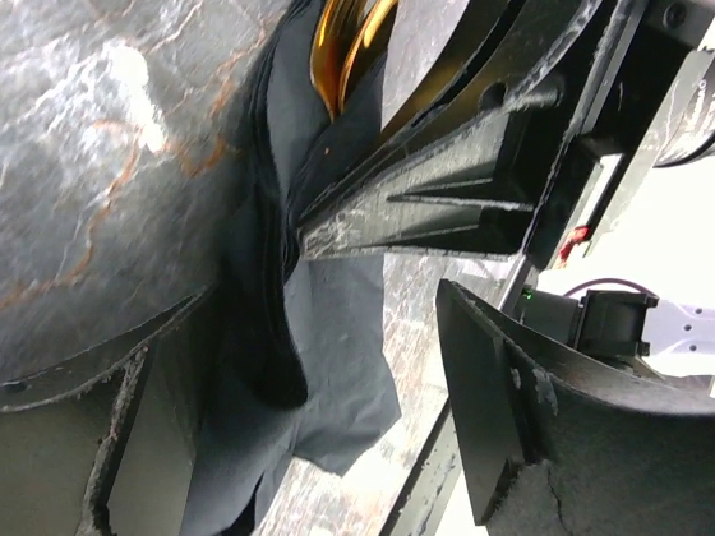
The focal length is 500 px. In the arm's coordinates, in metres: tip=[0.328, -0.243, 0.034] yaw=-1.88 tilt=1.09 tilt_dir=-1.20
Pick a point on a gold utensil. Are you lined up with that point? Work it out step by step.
Gold utensil: pixel (370, 41)
Spot straight below the gripper: (265, 278)
Offset right in the picture: about 0.061 m
Offset up in the picture: about 0.076 m
Picture right, in the arm's axes = (cos(yaw), sin(yaw)) = (cos(-1.88), sin(-1.88)) = (-0.304, -0.953)
Picture up, in the arm's axes = (-sin(yaw), cos(yaw)) = (0.953, -0.304)
Move = offset right * picture right + offset up * picture up = 0.061 * (-0.304, -0.953) + 0.076 * (0.953, -0.304) = (0.054, -0.081) m
Goal = tip + move = (0.328, -0.243) + (0.054, -0.081) = (0.382, -0.324) m
Length of the move = sqrt(0.054^2 + (-0.081)^2) = 0.097 m
Lined up (within 0.02 m)? 0.097 >= 0.02, so no
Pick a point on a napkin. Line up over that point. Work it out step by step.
Napkin: pixel (303, 386)
Spot straight below the gripper: (265, 278)
Offset right in the picture: about 0.003 m
Offset up in the picture: about -0.038 m
Picture right, in the arm's axes = (cos(yaw), sin(yaw)) = (cos(-1.88), sin(-1.88)) = (-0.304, -0.953)
Picture up, in the arm's axes = (-sin(yaw), cos(yaw)) = (0.953, -0.304)
Move = offset right * picture right + offset up * picture up = 0.003 * (-0.304, -0.953) + (-0.038) * (0.953, -0.304) = (-0.037, 0.009) m
Goal = tip + move = (0.328, -0.243) + (-0.037, 0.009) = (0.291, -0.234) m
Length of the move = sqrt((-0.037)^2 + 0.009^2) = 0.038 m
Lined up before moving (within 0.02 m)? 0.038 >= 0.02, so no
